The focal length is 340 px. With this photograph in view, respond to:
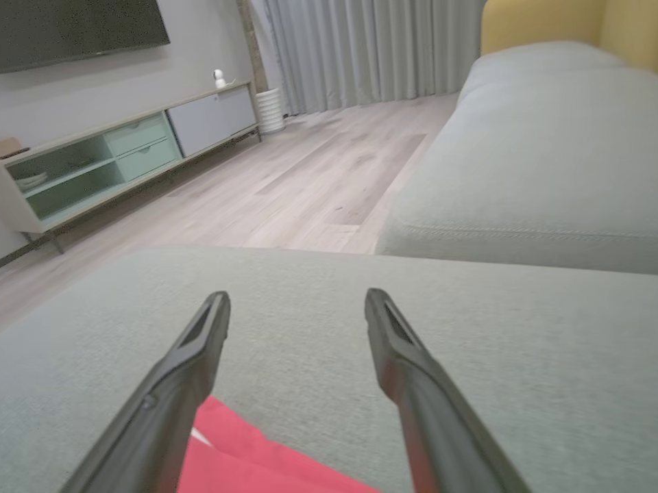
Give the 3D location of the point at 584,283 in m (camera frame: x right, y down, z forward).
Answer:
(0.210, 0.031, 0.296)

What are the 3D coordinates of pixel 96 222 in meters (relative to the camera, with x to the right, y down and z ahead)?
(-1.452, -0.158, 1.978)

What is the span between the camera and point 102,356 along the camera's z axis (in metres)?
0.30

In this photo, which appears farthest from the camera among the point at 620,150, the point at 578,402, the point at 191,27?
the point at 191,27

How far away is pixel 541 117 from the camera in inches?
29.24

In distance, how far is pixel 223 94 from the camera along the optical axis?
2.59 meters

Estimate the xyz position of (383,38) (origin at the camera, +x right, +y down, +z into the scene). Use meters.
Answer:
(0.491, -1.922, 3.306)

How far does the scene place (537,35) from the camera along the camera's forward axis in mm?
2211

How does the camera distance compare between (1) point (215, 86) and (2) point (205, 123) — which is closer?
(2) point (205, 123)

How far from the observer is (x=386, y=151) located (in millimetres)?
2050

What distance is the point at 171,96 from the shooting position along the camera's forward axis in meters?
2.54

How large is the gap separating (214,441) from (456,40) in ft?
11.98

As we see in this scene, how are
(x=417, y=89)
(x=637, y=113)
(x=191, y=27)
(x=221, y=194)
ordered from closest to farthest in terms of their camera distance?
(x=637, y=113) < (x=221, y=194) < (x=191, y=27) < (x=417, y=89)

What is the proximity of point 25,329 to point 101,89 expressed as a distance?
7.484 ft

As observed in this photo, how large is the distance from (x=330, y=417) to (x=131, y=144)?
2224 mm

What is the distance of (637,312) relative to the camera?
0.25 m

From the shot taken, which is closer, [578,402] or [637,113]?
[578,402]

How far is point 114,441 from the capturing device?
53 mm

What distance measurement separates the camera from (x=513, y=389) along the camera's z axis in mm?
206

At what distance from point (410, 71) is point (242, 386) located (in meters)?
3.64

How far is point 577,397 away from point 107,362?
0.36 metres

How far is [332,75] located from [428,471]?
402.8 centimetres
